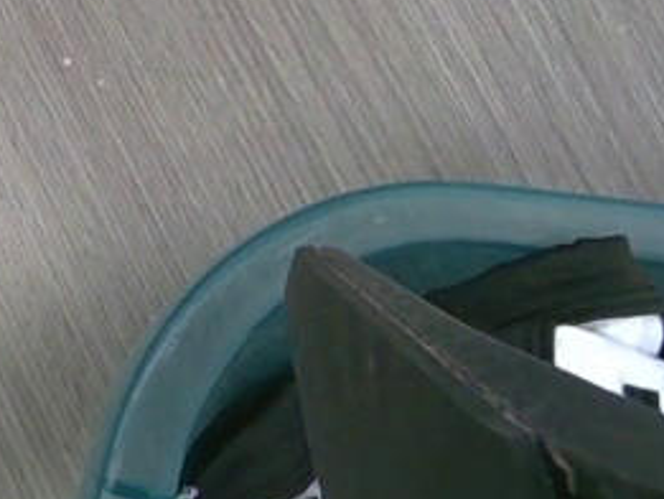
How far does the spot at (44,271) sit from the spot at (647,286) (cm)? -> 15.4cm
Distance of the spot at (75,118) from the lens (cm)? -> 31.5cm
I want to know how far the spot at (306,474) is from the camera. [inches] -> 10.0in
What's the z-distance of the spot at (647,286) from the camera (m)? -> 0.260m
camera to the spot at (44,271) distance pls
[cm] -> 31.0cm
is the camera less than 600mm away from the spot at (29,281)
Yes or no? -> yes
